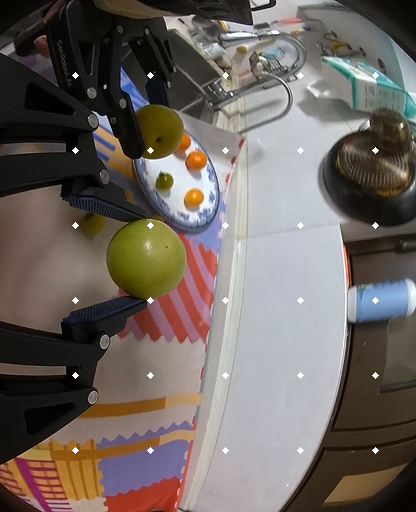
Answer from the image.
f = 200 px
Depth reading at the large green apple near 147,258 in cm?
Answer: 9.7
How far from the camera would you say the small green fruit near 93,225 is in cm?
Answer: 18.9
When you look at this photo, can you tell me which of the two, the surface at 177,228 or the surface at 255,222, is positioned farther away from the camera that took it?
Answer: surface at 255,222
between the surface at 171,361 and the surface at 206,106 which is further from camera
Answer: surface at 206,106
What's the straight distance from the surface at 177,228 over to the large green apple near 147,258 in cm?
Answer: 23.0
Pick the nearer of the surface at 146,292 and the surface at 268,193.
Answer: surface at 146,292
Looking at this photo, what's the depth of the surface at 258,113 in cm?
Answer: 50.0
